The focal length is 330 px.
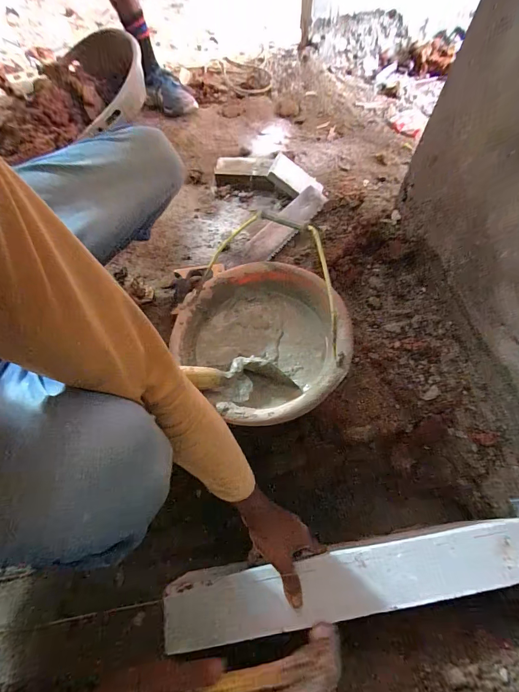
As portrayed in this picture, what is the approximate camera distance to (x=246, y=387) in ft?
1.769

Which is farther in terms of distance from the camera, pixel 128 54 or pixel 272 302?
pixel 128 54

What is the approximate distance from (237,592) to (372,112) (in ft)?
4.591

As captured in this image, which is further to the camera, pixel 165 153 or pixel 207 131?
pixel 207 131

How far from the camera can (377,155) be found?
1043 millimetres

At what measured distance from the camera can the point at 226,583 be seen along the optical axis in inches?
18.56

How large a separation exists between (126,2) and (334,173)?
2.950 ft

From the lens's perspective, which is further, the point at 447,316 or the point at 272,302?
the point at 447,316

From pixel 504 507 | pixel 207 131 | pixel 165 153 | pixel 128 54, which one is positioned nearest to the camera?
pixel 165 153

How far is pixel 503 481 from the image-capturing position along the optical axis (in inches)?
23.31

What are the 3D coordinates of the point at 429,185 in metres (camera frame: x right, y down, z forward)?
(0.368, -0.346, 0.710)

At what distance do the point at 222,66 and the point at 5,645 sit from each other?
1738 millimetres

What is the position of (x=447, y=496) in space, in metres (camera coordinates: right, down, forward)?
(0.374, 0.298, 0.652)

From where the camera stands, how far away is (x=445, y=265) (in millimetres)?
694

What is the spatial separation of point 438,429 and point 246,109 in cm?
114.5

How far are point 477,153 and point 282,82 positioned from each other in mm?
908

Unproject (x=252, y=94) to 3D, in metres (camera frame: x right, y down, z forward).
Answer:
(-0.023, -0.885, 1.154)

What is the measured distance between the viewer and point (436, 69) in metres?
1.182

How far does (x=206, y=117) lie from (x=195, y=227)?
474 mm

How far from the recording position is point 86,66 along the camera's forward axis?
0.967 m

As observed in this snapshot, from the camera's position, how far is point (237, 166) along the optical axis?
2.932 feet

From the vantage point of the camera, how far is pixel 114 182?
47.3cm

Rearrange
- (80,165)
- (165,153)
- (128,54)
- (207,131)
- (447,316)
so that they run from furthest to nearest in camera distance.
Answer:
(207,131)
(128,54)
(447,316)
(165,153)
(80,165)
